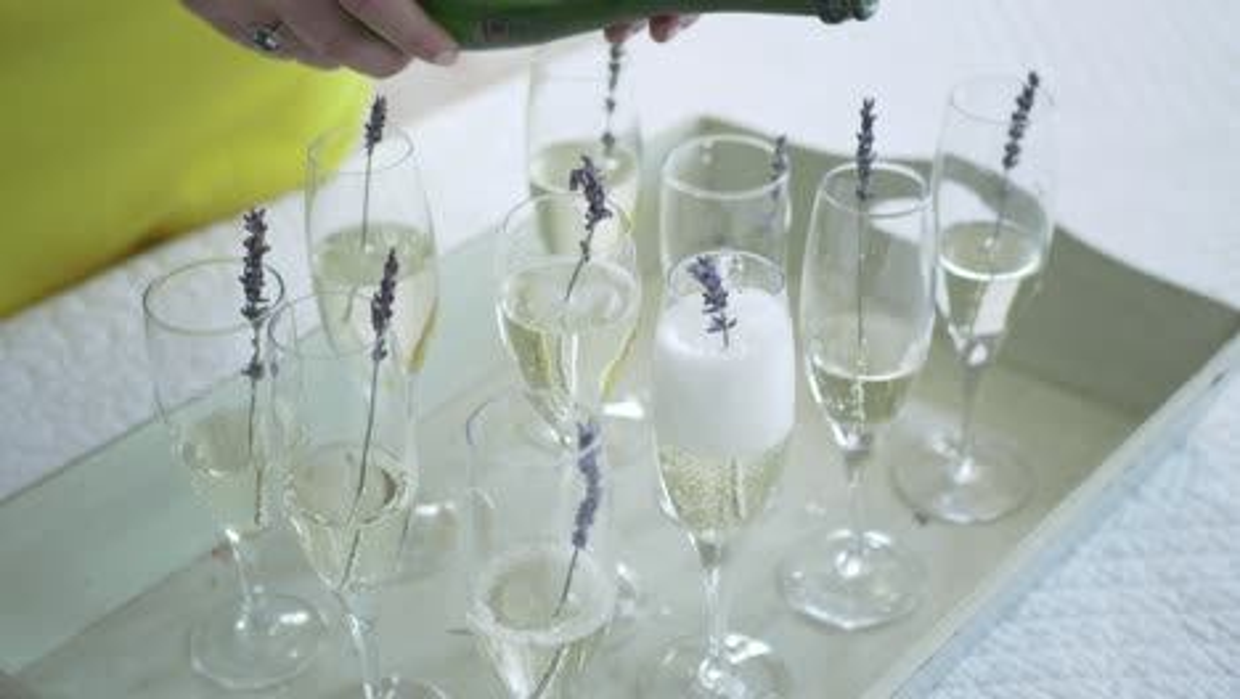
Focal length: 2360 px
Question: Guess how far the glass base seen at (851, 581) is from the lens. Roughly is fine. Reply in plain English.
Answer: The distance from the camera to the glass base seen at (851, 581) is 106 centimeters.

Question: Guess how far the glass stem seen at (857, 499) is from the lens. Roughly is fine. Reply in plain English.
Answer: The distance from the camera to the glass stem seen at (857, 499) is 108 centimeters.

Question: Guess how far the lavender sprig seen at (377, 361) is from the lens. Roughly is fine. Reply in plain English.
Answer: The distance from the camera to the lavender sprig seen at (377, 361) is 93 centimeters.

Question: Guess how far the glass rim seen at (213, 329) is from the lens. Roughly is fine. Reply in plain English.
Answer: The distance from the camera to the glass rim seen at (213, 329) is 98 centimeters.

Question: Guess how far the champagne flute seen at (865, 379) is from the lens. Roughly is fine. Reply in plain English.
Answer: The distance from the camera to the champagne flute seen at (865, 379) is 102 centimeters.

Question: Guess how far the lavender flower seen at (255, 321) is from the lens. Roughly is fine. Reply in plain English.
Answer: The distance from the camera to the lavender flower seen at (255, 321) is 96 centimeters.

